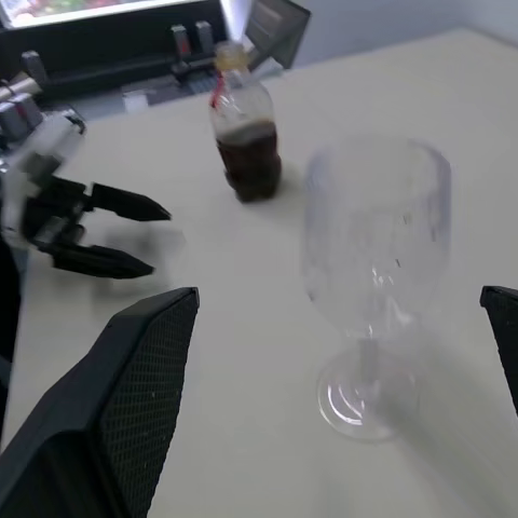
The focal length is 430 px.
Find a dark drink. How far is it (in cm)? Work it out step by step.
Pixel: (249, 153)
Opposite edges: (226, 166), (279, 156)
Size in pixels = √((279 - 226)² + (166 - 156)²) = 54 px
Physical size ≈ 5.5 cm
Depth = focal length · physical size / size in pixels = 430 · 5.5 / 54 = 43.8 cm
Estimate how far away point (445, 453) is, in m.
0.246
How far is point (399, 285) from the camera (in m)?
0.178
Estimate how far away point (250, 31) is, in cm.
100.2
